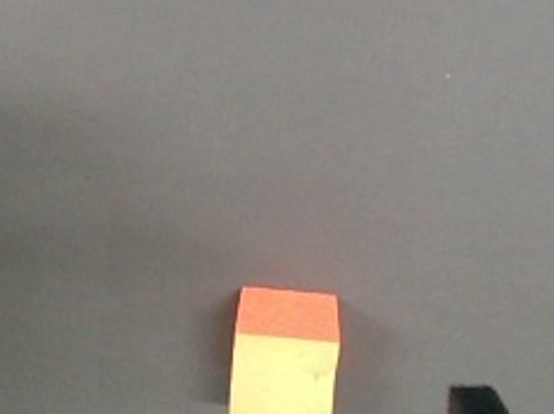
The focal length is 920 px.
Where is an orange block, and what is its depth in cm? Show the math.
Position in the image: (286, 329)
Edge pixels: (233, 356), (337, 366)
Apparent span = √((337 - 233)² + (366 - 356)²) = 104 px
Physical span ≈ 6.0 cm
Depth = focal length × physical span / apparent span = 920 × 6.0 / 104 = 53.1 cm
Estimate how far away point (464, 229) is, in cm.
56.0
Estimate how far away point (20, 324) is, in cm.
60.0
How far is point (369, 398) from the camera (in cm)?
59.2
